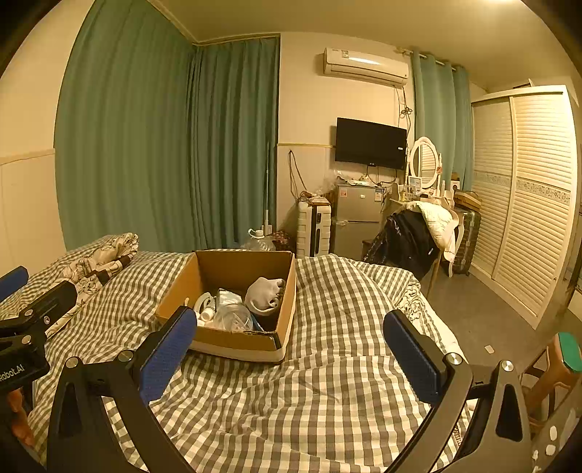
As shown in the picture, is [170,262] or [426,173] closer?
[170,262]

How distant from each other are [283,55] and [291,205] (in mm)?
1645

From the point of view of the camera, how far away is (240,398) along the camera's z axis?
27.4cm

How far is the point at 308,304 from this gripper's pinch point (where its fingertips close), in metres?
0.317

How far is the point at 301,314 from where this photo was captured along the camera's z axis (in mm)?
422

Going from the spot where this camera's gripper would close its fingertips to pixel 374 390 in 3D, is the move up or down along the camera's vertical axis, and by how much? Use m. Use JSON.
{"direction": "down", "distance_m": 0.141}

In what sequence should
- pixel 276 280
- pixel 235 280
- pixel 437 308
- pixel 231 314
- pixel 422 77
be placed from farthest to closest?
pixel 422 77, pixel 437 308, pixel 235 280, pixel 276 280, pixel 231 314

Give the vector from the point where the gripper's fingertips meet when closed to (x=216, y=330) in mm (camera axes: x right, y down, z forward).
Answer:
(-109, 89, 167)

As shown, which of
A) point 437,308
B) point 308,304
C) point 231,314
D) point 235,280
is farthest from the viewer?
point 437,308

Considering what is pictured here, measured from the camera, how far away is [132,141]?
3.649 feet

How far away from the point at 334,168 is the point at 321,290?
185.1 cm

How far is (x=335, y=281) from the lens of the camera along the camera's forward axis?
1.437 ft

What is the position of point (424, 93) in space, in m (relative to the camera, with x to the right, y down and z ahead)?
(1.416, -1.599, 1.659)

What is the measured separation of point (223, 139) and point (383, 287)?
6.928ft

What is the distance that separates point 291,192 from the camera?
2.170 m

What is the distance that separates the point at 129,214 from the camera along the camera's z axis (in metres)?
1.197

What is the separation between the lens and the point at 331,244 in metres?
1.951

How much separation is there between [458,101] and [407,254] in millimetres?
2169

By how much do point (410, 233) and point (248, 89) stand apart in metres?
2.005

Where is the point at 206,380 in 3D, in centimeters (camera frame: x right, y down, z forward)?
(-14.2, 23.0, 30.9)

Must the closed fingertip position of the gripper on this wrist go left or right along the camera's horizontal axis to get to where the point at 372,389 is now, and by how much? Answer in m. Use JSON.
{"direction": "right", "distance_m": 0.098}

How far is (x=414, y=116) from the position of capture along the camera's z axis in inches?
72.08

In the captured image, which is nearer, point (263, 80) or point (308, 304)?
point (308, 304)

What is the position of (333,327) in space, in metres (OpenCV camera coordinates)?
(0.074, 0.145, 0.366)

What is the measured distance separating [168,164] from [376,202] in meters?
1.838

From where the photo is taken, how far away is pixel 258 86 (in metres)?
1.829
